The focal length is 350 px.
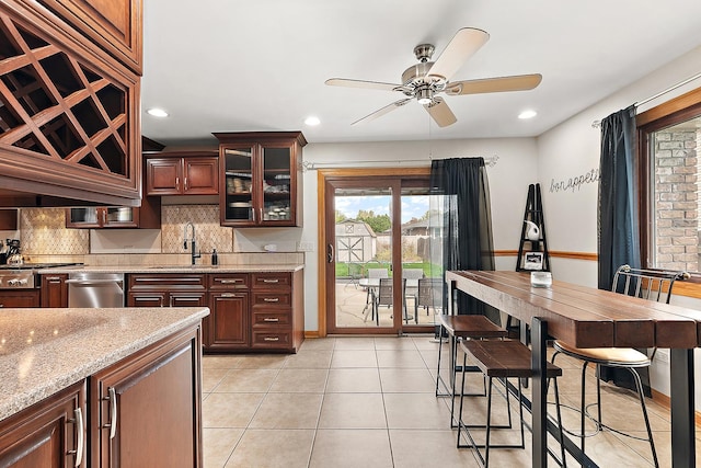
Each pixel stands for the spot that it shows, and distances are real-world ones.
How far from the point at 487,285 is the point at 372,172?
8.33 feet

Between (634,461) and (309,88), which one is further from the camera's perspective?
(309,88)

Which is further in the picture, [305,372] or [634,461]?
[305,372]

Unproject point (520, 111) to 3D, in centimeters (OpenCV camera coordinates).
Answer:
(167, -121, 346)

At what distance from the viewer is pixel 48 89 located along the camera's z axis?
0.96 metres

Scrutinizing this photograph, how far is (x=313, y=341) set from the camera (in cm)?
428

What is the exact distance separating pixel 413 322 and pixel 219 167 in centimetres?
302

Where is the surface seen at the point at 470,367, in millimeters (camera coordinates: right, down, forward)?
(1003, 1118, 2943)

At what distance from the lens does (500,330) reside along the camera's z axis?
2412 millimetres

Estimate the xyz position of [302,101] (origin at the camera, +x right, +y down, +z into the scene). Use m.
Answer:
(-0.42, -1.18, 3.14)

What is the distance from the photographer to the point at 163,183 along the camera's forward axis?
405cm

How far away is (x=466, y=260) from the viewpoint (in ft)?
13.8

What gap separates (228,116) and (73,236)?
8.79ft

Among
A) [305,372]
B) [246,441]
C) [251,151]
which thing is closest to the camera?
[246,441]

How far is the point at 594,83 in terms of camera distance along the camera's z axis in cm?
284

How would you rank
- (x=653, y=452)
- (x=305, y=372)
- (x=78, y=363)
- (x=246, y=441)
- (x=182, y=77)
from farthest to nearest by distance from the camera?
(x=305, y=372), (x=182, y=77), (x=246, y=441), (x=653, y=452), (x=78, y=363)

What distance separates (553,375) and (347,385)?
1.84 m

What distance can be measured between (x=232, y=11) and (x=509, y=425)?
9.89 feet

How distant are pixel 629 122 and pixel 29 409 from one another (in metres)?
3.70

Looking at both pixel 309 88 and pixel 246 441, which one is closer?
pixel 246 441

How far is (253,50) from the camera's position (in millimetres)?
2314

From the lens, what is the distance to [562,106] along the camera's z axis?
3.35 m

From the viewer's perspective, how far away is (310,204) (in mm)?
4426
